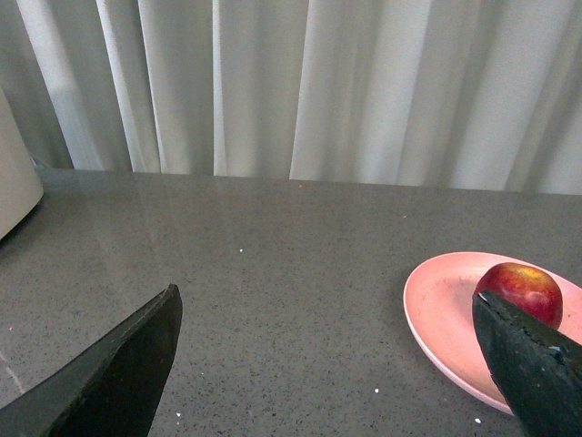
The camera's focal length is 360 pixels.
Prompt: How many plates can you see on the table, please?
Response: There is one plate on the table.

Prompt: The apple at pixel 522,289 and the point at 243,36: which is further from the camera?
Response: The point at 243,36

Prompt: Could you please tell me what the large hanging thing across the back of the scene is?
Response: A pleated curtain

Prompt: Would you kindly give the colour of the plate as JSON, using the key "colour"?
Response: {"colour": "pink"}

